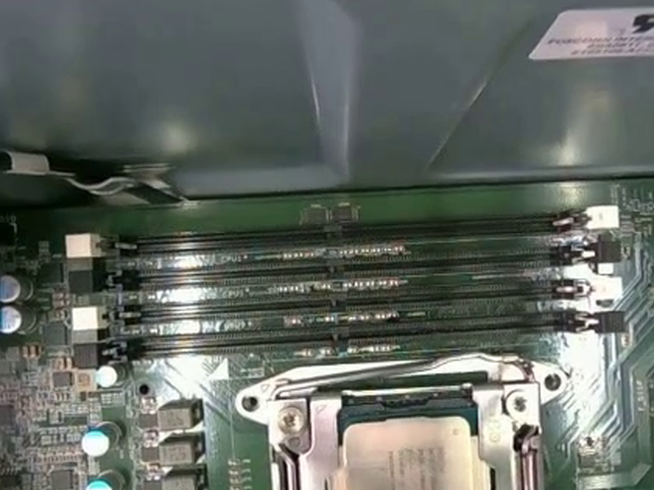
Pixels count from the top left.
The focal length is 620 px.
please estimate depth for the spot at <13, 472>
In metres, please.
0.190 metres
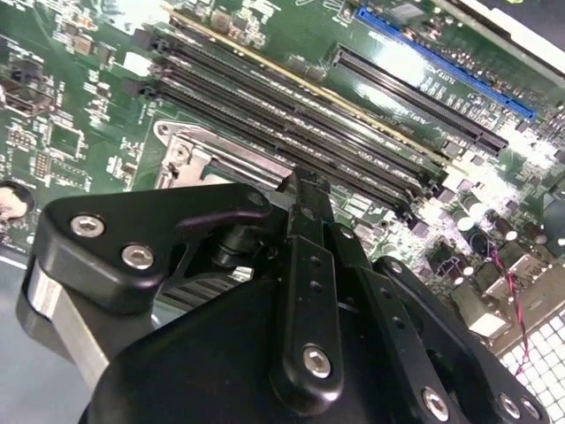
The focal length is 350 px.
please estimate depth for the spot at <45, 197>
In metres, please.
0.197 metres
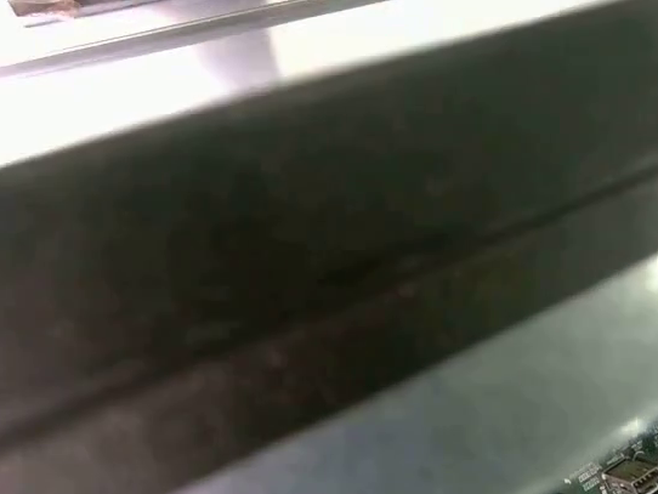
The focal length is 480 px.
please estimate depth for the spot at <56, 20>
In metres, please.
0.193 metres
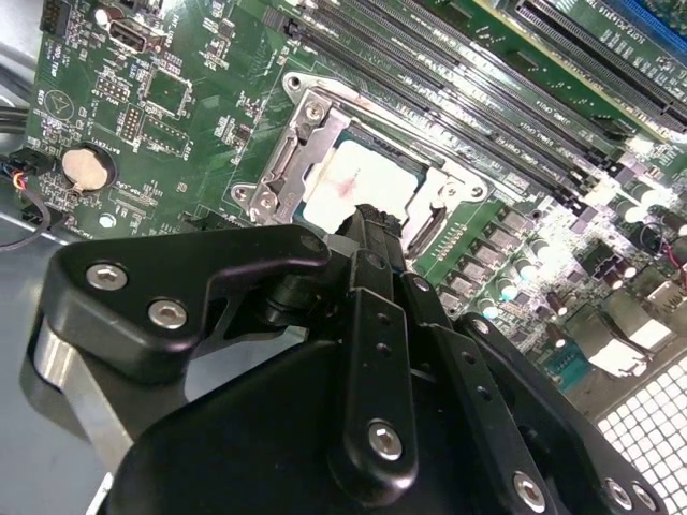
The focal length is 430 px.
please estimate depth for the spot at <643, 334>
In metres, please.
0.199 metres
